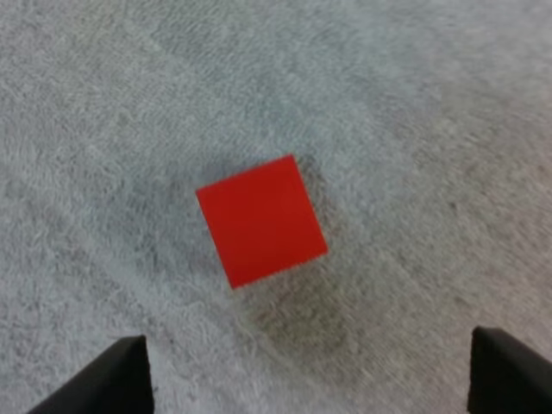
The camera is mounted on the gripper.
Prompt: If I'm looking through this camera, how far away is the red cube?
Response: about 0.193 meters

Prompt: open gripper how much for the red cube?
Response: about 0.038 meters

